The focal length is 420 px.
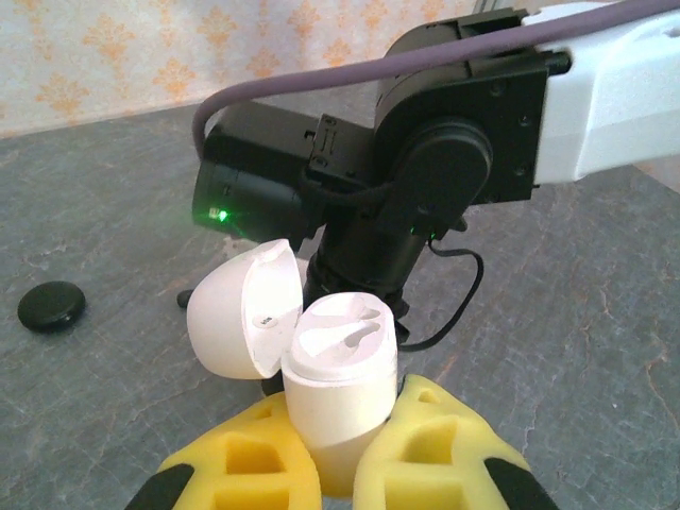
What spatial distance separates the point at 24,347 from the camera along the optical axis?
0.342 m

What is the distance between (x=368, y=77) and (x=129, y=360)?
0.310 meters

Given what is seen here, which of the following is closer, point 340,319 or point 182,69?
point 340,319

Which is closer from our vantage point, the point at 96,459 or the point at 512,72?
the point at 512,72

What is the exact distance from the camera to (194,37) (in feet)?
1.890

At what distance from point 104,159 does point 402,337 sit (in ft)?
1.410

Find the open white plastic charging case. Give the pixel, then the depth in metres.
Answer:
[340, 367], 0.068 metres

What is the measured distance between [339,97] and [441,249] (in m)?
0.353

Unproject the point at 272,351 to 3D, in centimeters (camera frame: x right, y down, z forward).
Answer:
(-1.2, 1.9, 8.2)

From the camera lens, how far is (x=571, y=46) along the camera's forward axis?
13.7 centimetres

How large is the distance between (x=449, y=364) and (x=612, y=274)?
266 mm

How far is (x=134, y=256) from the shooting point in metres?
0.419

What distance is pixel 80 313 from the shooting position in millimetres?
362

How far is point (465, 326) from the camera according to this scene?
419 millimetres

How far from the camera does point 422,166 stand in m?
0.155

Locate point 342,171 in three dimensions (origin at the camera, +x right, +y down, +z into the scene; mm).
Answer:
(4, -38, 190)

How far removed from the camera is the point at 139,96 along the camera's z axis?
1.915 ft

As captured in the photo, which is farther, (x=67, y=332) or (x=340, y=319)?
(x=67, y=332)
